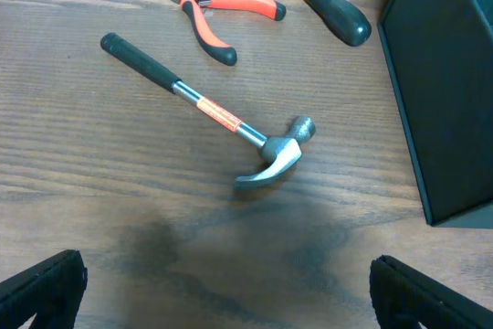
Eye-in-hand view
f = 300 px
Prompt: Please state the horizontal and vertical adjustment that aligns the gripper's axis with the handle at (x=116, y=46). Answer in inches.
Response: Left: 3.5 inches and up: 2.1 inches

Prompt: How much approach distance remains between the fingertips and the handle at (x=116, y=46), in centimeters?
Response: Approx. 18.1 centimeters

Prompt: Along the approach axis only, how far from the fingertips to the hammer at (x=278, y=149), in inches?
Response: Approx. 3.8 inches

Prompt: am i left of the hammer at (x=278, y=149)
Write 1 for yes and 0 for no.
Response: 1

